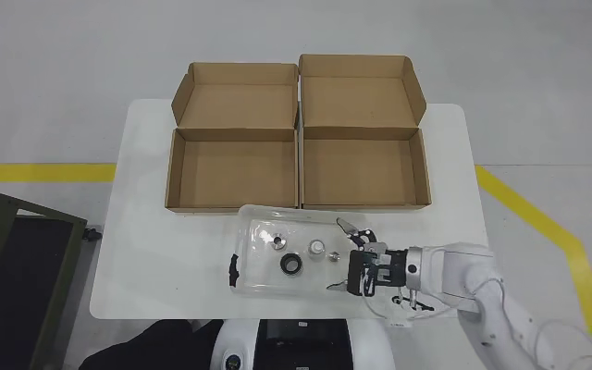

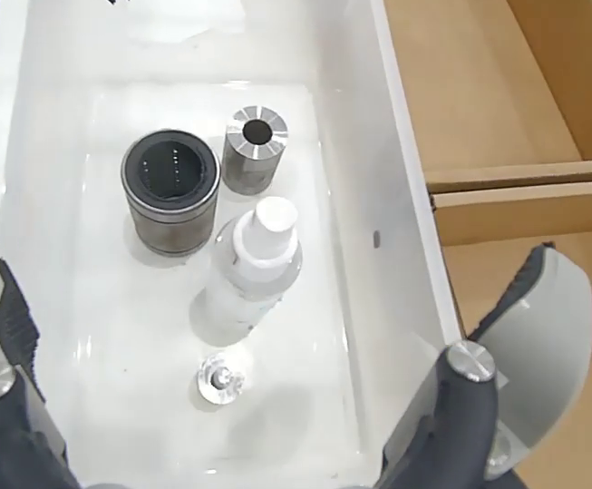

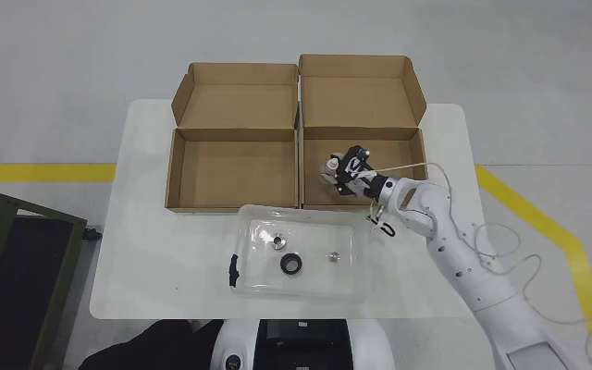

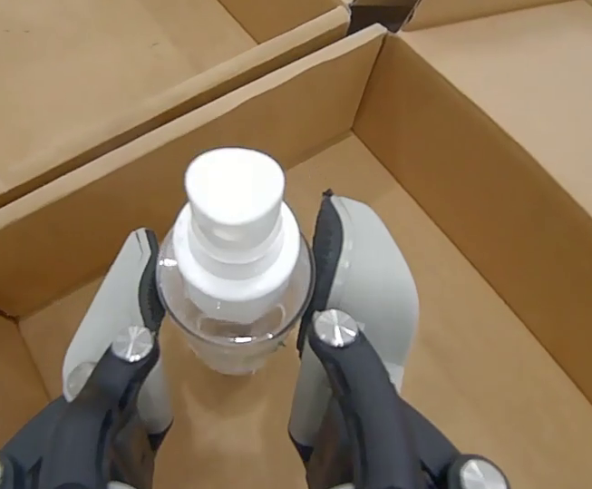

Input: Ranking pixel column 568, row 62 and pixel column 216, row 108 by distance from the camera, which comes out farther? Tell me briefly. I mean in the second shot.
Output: Pixel column 568, row 62 lies farther out.
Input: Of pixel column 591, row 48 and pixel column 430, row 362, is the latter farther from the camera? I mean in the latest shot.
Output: no
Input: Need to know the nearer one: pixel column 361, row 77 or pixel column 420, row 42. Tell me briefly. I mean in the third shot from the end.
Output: Pixel column 361, row 77 is nearer.
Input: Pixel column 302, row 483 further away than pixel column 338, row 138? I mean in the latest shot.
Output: no
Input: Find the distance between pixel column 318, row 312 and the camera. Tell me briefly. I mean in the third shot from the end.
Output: 0.283 metres, roughly.
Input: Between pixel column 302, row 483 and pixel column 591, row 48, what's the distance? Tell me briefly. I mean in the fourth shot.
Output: Roughly 0.281 metres in a straight line.
